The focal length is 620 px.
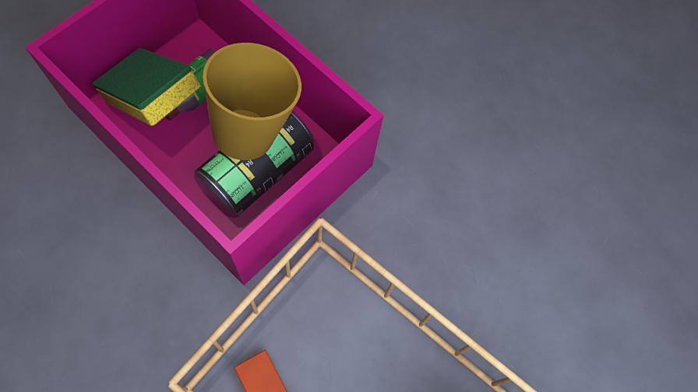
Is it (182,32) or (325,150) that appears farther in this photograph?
(182,32)

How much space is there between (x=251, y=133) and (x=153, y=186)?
137 millimetres

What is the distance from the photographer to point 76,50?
65.1 cm

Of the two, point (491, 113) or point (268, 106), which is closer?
point (268, 106)

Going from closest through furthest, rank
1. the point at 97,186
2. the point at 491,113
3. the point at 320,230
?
the point at 320,230 → the point at 97,186 → the point at 491,113

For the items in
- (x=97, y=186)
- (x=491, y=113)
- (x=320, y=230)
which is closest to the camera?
(x=320, y=230)

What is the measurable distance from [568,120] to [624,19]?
184 millimetres

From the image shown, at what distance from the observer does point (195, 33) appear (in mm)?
763

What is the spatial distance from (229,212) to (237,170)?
4.6 cm

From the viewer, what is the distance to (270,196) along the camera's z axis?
0.689m

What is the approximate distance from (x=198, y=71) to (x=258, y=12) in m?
0.106

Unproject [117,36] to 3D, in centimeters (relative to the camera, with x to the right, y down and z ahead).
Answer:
(-25.7, -17.8, 68.2)

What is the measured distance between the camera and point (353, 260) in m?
0.625

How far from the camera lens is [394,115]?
740 millimetres

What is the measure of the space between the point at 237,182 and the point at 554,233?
14.08 inches

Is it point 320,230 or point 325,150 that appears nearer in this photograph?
point 320,230

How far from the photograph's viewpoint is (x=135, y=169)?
2.108ft

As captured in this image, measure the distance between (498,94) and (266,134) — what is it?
1.074ft

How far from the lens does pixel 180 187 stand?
2.254ft

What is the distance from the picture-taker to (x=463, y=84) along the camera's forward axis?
76.2 cm

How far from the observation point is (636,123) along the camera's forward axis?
75.6 centimetres

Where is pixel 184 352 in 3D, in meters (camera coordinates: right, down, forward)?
(-0.167, 0.159, 0.624)

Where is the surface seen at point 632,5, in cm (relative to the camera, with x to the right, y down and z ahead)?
(38.1, -25.6, 82.4)
